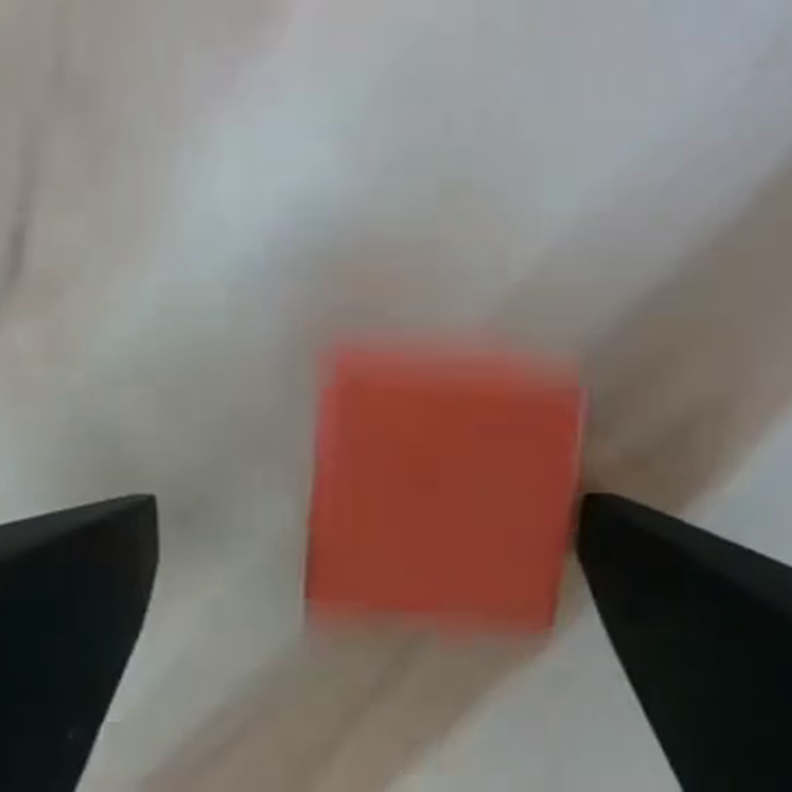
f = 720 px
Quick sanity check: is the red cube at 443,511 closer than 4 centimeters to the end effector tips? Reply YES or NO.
YES.
